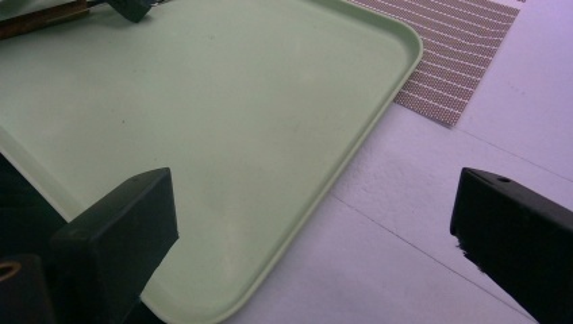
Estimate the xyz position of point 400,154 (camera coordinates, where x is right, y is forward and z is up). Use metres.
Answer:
(0.077, 0.198, 0.005)

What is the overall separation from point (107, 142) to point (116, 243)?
184 millimetres

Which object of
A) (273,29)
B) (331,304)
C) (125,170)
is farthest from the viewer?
(273,29)

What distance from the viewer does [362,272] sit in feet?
0.54

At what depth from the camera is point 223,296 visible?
0.16 m

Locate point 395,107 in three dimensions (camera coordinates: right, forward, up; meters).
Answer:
(0.080, 0.216, 0.040)

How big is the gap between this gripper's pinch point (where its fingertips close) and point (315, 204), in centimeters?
6.8

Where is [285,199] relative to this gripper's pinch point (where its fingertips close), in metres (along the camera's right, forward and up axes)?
(-0.009, 0.073, -0.017)

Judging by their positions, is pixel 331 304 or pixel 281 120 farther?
pixel 281 120

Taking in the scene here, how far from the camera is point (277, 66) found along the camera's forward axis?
0.788 feet

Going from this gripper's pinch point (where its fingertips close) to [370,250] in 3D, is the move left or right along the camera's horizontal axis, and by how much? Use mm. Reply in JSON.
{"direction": "right", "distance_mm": 41}

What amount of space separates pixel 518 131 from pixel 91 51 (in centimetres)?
35.3

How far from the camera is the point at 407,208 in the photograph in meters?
0.18

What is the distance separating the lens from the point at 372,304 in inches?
6.19

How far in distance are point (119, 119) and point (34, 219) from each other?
8.7 cm

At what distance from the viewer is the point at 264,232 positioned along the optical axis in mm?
176

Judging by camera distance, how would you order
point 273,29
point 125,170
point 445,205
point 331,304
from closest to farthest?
1. point 331,304
2. point 445,205
3. point 125,170
4. point 273,29

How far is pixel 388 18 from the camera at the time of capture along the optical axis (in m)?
0.24

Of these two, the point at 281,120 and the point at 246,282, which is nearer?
the point at 246,282

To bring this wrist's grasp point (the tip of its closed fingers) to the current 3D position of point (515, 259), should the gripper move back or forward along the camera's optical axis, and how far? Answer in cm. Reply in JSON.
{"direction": "back", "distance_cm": 4.0}

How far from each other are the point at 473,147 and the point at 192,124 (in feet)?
0.65

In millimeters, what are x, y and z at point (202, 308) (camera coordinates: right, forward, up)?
(-45, 158, -79)

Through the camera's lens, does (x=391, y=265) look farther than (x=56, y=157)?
No

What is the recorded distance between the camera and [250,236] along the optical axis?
0.18 m

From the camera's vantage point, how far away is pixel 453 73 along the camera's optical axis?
0.744ft

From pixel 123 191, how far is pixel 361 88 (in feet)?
0.62

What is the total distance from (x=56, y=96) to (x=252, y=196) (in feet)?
0.64
